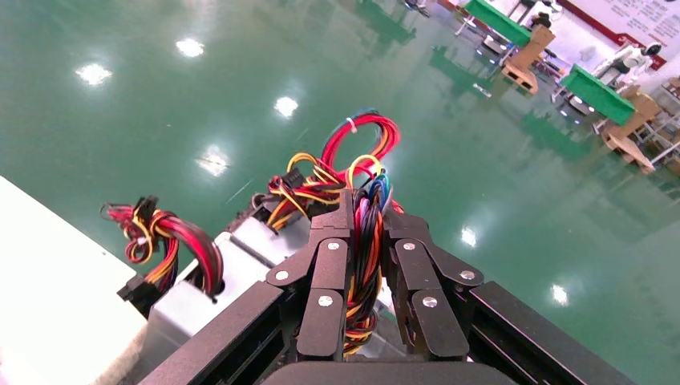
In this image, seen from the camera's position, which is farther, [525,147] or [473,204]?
[525,147]

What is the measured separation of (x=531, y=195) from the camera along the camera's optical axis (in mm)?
2832

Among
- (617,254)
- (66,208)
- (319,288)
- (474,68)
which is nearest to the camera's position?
(319,288)

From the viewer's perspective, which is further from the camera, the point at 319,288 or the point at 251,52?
the point at 251,52

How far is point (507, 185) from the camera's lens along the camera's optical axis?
2766 mm

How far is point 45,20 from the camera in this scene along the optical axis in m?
1.694

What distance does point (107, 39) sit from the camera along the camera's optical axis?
178.5 cm

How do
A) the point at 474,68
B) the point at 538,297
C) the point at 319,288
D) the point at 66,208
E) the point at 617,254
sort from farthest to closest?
the point at 474,68
the point at 617,254
the point at 538,297
the point at 66,208
the point at 319,288

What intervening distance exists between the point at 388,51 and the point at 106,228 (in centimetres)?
279.6

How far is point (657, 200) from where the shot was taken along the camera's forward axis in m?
4.031

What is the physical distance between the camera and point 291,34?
8.624ft

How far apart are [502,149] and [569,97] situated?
2951 millimetres

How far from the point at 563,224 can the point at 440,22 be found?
3297 millimetres

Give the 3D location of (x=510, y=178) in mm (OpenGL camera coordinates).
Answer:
(1383, 148, -2866)

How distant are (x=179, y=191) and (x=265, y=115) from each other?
70.5 cm

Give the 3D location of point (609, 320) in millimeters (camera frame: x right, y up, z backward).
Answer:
(1712, -796, -2221)

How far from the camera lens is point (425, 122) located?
2.817 meters

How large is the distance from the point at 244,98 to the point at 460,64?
3.048 metres

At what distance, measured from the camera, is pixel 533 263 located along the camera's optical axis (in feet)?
7.494

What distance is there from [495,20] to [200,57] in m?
4.478

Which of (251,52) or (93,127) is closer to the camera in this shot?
(93,127)

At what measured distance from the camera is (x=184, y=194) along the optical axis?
1409 mm

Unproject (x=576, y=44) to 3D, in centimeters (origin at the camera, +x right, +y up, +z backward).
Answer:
(370.6, 240.7, -548.5)
